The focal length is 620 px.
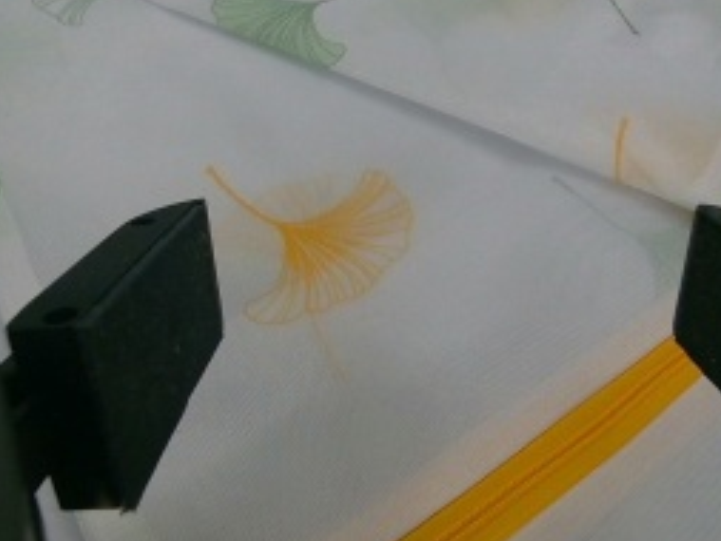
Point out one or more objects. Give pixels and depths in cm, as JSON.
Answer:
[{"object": "printed cloth", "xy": [374, 126], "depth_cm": 18.8}]

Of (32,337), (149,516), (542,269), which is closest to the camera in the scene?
(32,337)

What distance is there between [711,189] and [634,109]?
0.036 m

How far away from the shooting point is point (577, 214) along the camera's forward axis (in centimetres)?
16.9

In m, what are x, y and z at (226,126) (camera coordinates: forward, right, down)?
(0.188, -0.040, -0.043)

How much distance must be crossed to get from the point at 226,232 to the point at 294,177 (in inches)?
1.00

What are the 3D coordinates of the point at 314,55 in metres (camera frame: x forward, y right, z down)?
(0.205, -0.015, -0.071)

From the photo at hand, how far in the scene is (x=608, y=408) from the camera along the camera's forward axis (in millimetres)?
140

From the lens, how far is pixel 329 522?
0.128 m

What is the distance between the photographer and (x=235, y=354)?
0.148 m

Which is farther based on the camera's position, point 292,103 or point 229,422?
point 292,103

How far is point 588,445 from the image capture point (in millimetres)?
136

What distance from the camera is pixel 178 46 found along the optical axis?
0.677ft

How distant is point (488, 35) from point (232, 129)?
0.094 m

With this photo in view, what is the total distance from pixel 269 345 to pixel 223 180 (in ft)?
0.176

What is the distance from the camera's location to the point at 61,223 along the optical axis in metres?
0.169

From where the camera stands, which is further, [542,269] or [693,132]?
[693,132]

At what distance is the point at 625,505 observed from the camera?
12.9 cm
